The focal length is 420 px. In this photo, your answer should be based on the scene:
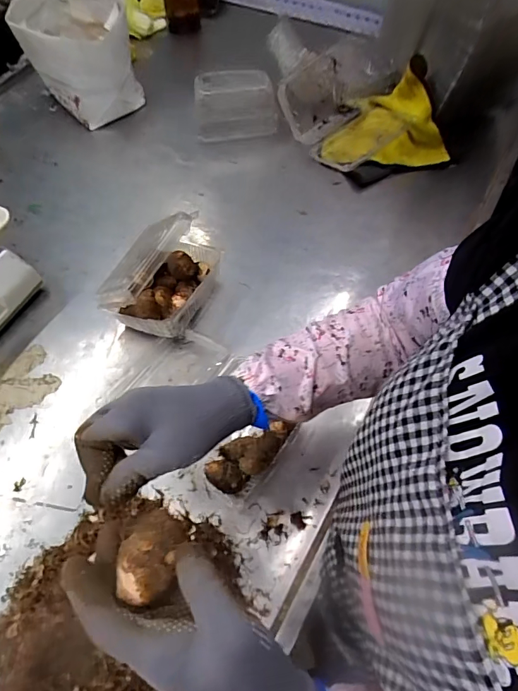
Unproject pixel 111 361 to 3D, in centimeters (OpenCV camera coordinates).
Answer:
(-22.2, 2.4, 63.2)

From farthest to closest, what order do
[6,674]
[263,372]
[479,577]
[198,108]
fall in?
[198,108], [6,674], [263,372], [479,577]

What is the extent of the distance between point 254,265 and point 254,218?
113mm

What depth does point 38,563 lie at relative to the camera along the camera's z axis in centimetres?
48.9

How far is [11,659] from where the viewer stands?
0.43m

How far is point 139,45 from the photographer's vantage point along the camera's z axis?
104.1 cm

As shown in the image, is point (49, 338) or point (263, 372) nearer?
point (263, 372)

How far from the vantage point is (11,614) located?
45.6cm

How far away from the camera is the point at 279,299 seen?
26.58 inches

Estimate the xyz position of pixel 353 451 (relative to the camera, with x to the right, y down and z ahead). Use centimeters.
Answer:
(7.9, 8.9, 35.2)

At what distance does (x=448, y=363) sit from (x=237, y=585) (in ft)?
1.24

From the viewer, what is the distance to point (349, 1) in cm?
94.1

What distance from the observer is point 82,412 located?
0.59 meters

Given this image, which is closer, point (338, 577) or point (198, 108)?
point (338, 577)

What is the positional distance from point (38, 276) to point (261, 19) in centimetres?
89.6

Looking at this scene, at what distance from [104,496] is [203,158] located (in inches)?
29.84

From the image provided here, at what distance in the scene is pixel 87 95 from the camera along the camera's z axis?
86.2 cm

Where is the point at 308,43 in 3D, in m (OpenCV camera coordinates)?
(0.107, -0.653, 0.910)

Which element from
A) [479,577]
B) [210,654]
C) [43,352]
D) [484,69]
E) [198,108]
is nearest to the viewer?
[479,577]

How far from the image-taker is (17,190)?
2.693ft

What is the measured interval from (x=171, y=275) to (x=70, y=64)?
51.3cm

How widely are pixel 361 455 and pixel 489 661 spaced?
15.6cm

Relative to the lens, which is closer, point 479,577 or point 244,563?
point 479,577
